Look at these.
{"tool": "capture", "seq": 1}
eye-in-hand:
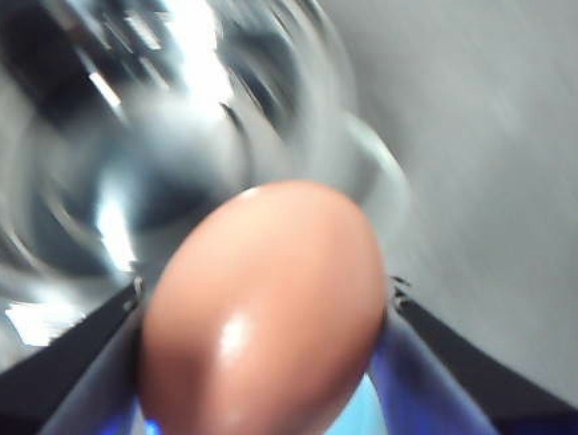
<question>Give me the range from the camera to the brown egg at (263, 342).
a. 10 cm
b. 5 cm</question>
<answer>a</answer>
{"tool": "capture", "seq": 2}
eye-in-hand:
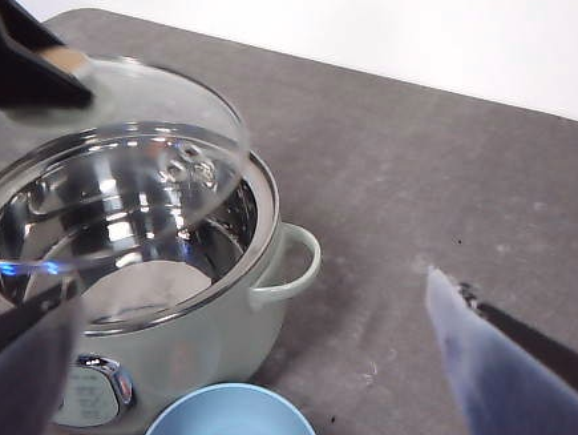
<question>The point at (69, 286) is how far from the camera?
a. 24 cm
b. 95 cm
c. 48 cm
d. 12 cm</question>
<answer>d</answer>
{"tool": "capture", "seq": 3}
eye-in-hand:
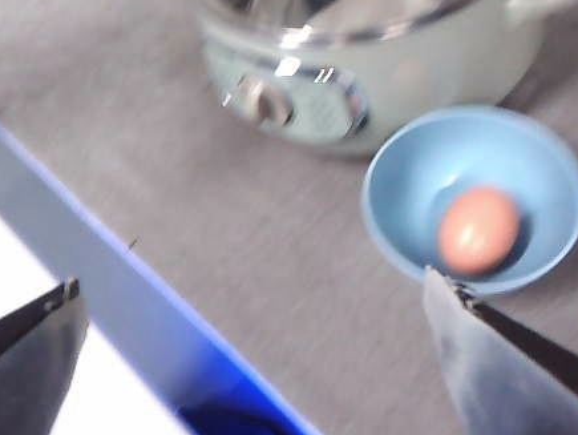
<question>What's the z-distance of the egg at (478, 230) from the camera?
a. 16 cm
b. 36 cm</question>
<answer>b</answer>
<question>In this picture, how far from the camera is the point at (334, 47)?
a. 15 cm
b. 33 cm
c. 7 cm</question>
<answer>b</answer>
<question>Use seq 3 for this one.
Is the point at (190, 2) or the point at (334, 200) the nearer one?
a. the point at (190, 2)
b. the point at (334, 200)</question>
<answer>a</answer>
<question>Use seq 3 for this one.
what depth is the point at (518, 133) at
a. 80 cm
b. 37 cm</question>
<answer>b</answer>
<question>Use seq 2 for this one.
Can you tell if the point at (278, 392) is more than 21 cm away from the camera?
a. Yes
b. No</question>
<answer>a</answer>
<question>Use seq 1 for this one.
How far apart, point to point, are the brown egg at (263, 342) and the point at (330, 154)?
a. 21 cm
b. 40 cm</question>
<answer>a</answer>
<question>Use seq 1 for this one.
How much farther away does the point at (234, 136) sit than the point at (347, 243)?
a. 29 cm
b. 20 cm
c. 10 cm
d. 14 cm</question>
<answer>a</answer>
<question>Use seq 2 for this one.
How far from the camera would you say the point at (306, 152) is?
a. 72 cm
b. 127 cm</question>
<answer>a</answer>
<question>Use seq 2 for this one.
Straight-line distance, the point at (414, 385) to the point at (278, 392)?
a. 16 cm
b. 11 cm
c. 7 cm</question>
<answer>b</answer>
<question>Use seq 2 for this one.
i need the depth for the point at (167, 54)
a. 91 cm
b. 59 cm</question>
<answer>a</answer>
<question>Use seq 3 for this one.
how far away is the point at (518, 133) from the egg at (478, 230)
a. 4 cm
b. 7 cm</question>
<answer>b</answer>
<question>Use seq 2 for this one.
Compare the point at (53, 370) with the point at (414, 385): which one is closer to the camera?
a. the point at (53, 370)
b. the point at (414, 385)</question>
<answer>a</answer>
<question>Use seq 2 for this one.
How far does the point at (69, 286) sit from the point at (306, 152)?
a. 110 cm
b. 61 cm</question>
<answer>b</answer>
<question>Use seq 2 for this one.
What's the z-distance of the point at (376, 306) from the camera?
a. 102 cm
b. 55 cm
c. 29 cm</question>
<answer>b</answer>
